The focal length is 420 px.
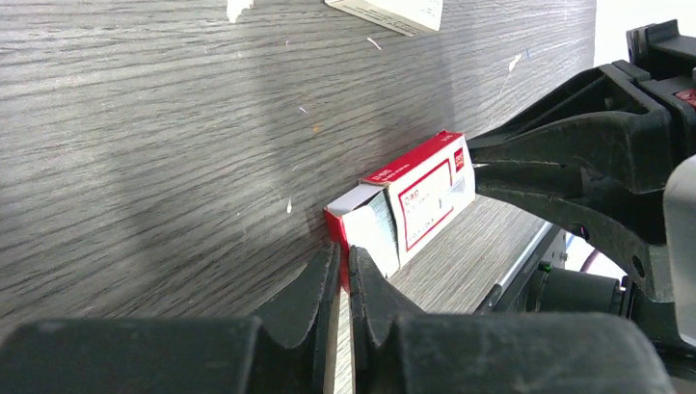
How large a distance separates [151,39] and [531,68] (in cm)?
29.8

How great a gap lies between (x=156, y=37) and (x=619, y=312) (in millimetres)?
341

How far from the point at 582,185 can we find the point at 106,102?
0.168 metres

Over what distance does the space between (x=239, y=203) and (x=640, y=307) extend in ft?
0.987

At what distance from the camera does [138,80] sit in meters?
0.098

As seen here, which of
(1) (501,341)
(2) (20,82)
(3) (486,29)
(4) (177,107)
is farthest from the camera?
(3) (486,29)

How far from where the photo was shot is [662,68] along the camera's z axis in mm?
160

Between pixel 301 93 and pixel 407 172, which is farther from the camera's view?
pixel 407 172

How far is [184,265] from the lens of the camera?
0.112 m

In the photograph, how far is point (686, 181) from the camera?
0.074 m

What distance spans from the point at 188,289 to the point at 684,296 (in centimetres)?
11.6

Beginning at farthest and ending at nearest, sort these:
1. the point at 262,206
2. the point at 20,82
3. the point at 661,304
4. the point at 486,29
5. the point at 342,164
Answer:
the point at 661,304
the point at 486,29
the point at 342,164
the point at 262,206
the point at 20,82

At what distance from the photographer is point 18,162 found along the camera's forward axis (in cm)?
8.2

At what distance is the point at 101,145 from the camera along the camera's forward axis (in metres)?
0.093

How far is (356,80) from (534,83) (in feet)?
0.751

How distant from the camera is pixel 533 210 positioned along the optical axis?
0.186 metres

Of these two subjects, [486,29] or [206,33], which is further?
[486,29]

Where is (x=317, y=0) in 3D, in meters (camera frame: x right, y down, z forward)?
(-0.010, -0.066, 0.141)

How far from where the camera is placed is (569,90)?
0.197 m

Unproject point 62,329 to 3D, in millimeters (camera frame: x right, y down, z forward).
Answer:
(-23, 11, 33)

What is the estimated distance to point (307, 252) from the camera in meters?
0.148

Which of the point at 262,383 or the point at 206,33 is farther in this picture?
the point at 206,33

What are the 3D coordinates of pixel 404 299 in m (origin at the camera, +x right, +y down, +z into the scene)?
(0.013, 0.023, 0.093)
